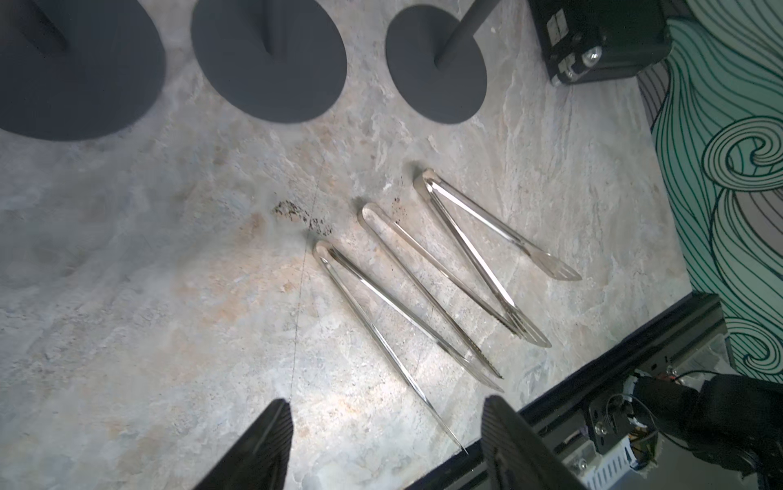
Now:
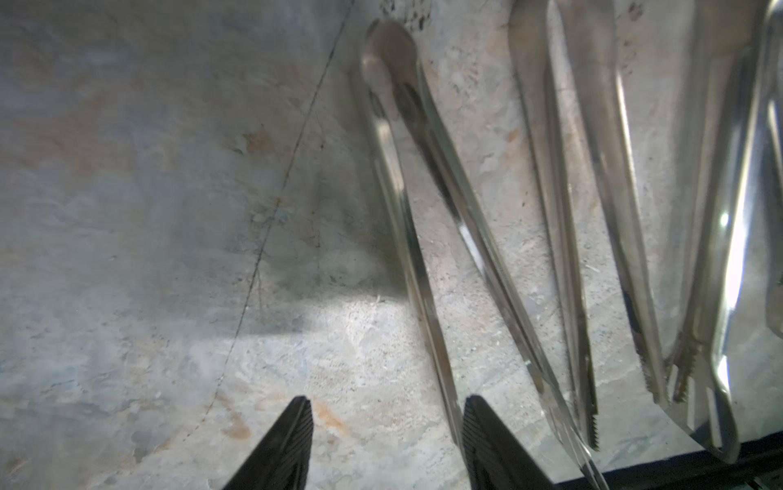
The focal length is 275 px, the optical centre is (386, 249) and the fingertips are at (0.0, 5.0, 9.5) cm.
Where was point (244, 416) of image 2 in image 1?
[304, 419]
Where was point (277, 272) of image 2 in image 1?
[304, 333]
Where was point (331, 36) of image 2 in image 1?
[304, 245]
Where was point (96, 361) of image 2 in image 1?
[236, 405]
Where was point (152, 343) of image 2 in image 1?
[258, 386]
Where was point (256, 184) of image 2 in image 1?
[290, 300]
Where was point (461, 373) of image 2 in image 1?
[404, 357]
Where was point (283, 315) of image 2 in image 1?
[311, 353]
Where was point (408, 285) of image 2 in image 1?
[360, 320]
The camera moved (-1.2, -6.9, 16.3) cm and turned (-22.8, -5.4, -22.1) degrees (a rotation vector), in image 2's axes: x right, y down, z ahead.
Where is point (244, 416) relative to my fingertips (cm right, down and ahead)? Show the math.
In image 1: (304, 419)
Lens distortion: small
Without the rotation = (304, 419) rotated by (22.8, 5.4, 22.1) degrees = (309, 261)
Disparity in y = 261 − 416 = -155 px
Pixels from centre = 261 − 249 = 12 px
Depth = (focal length × move down − pixels from centre × move ahead) / disparity = (275 × (-6.9) − 12 × 16.3) / (-155) = (-1897.5 − 195.6) / (-155) = -2093.1 / (-155) = 13.5 cm
Right of the camera ≈ -7.0 cm
Down from the camera ≈ 7.7 cm
Offset = (right, down, depth) − fingertips = (-7.0, 7.7, 13.5) − (0.0, 5.0, 9.5) = (-7.0, 2.7, 4.0) cm
Would closing now pinch that exact spot? no
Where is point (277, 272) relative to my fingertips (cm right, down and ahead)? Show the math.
In image 1: (304, 333)
Lens distortion: small, but non-square pixels can throw off triangulation
Depth by eye ≈ 10.9 cm
Right of the camera = (x − centre x) × depth / focal length = (277 − 386) × 10.9 / 275 = -4.3 cm
Down from the camera = (y − centre y) × depth / focal length = (272 − 249) × 10.9 / 275 = 0.9 cm
Offset = (right, down, depth) − fingertips = (-4.3, 0.9, 10.9) − (0.0, 5.0, 9.5) = (-4.3, -4.1, 1.4) cm
Would closing now pinch that exact spot? no
